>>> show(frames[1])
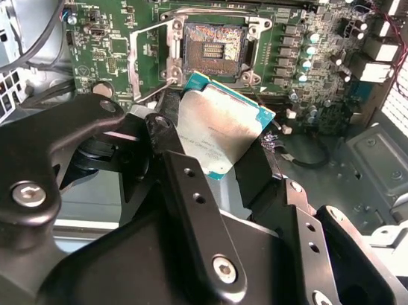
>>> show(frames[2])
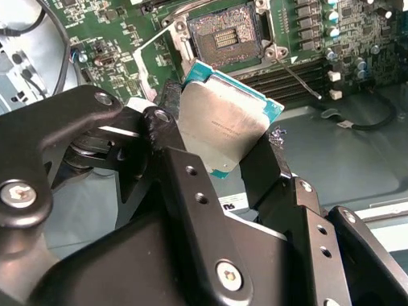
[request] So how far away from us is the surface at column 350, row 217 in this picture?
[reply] 0.110 m
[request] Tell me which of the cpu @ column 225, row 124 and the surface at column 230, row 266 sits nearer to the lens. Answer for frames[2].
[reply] the surface at column 230, row 266
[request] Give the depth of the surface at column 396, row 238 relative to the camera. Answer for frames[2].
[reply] 0.217 m
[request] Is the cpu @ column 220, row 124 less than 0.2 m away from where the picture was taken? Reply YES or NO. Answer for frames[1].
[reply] YES
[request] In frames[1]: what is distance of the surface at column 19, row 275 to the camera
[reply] 0.055 m
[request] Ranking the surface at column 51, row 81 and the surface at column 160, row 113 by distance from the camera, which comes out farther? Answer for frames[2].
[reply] the surface at column 51, row 81
